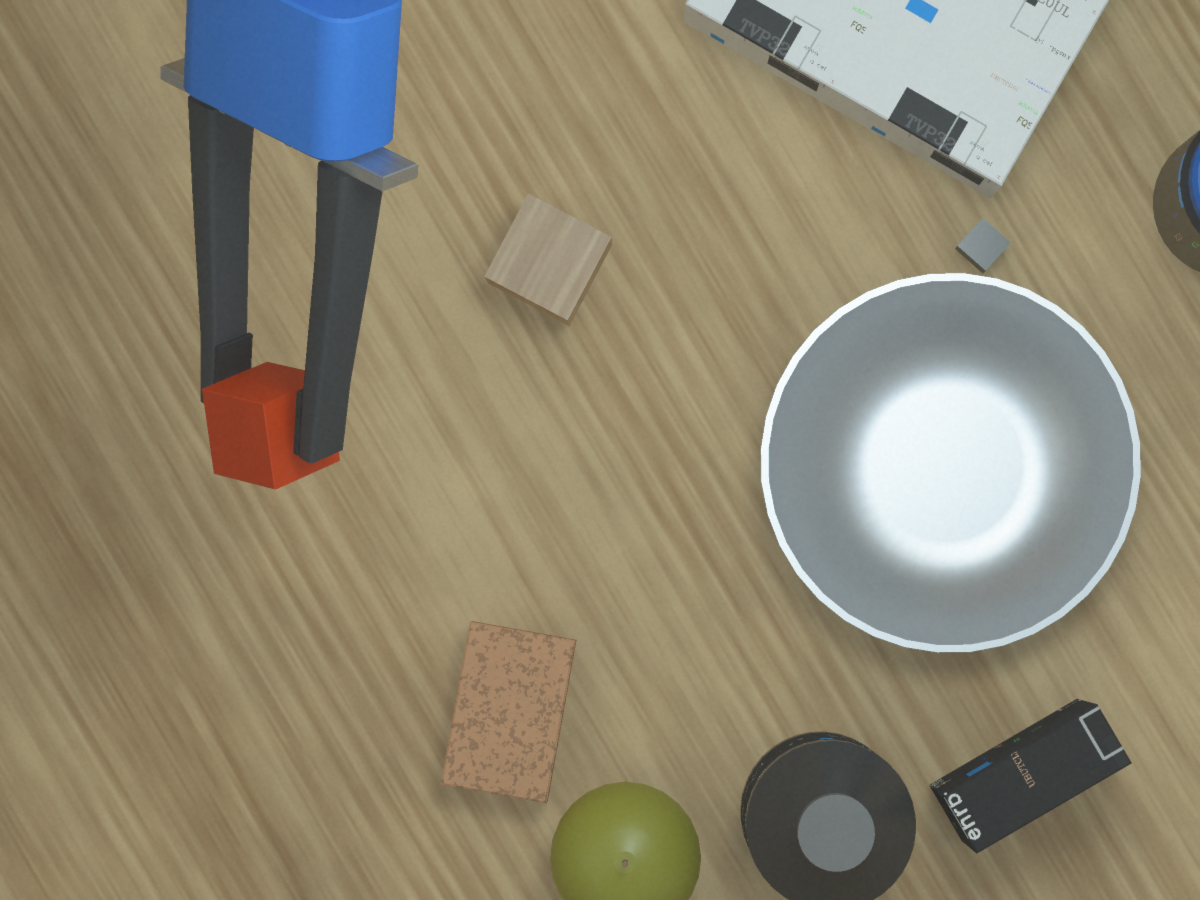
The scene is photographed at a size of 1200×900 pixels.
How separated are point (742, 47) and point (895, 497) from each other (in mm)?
202

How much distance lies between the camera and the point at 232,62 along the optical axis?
1480mm

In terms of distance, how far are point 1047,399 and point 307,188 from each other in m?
0.330

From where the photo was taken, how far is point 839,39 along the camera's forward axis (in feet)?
5.641

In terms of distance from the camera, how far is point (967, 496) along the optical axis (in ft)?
5.797

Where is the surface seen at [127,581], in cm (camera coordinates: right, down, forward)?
(-20.3, 5.6, 177.4)

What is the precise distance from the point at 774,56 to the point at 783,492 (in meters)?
0.183

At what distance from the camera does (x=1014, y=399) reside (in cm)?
176.8

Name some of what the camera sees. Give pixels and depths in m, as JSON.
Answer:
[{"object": "bottle", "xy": [827, 819], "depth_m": 1.614}]

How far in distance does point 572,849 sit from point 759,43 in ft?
1.128

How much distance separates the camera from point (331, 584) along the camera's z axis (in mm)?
1773

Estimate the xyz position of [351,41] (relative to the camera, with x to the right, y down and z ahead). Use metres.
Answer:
(-0.087, -0.143, 1.444)

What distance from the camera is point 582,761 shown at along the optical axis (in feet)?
5.805

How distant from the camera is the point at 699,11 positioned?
1.721 meters

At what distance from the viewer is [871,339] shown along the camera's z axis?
175.8 centimetres

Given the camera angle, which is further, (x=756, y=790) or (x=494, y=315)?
(x=494, y=315)

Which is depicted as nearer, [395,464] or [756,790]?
[756,790]
